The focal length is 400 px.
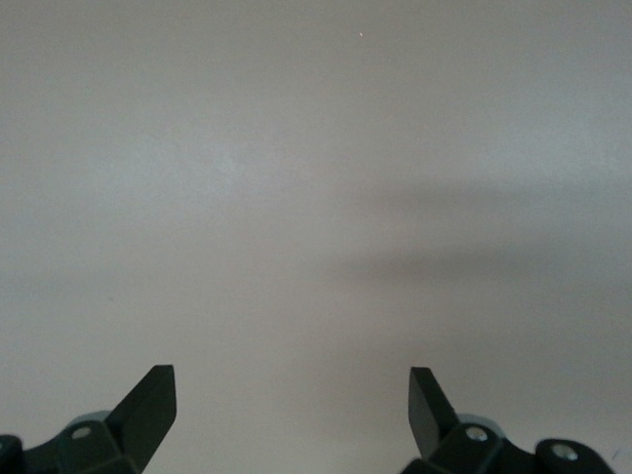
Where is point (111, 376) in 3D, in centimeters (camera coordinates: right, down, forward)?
(-30.3, 20.6, 58.4)

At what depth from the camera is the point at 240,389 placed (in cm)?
57.8

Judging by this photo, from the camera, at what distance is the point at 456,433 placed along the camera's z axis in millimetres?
96

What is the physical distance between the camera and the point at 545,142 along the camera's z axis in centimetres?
50.7

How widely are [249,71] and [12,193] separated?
1.216 ft

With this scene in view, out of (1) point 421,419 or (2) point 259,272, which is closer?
(1) point 421,419

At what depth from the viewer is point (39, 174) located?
0.545 m

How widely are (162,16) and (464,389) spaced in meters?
0.649

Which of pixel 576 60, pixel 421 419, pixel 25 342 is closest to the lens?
pixel 421 419

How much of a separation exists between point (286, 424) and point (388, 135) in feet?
1.428

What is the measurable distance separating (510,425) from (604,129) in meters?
0.432

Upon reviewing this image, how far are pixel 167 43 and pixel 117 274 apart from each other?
1.044 feet

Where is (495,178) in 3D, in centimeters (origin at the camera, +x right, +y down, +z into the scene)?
(23.2, -7.7, 51.5)

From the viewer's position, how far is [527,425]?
567 millimetres

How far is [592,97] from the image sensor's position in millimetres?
498

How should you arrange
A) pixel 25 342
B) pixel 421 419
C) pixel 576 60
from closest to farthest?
pixel 421 419
pixel 576 60
pixel 25 342

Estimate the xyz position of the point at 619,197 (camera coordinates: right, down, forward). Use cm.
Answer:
(39.3, -5.1, 51.2)

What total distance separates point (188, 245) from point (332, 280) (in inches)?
8.07

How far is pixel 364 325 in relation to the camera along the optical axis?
1.826ft

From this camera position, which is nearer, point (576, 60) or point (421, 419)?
point (421, 419)

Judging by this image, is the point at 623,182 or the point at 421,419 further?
the point at 623,182

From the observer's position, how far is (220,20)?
0.507 m

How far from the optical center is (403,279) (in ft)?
1.778
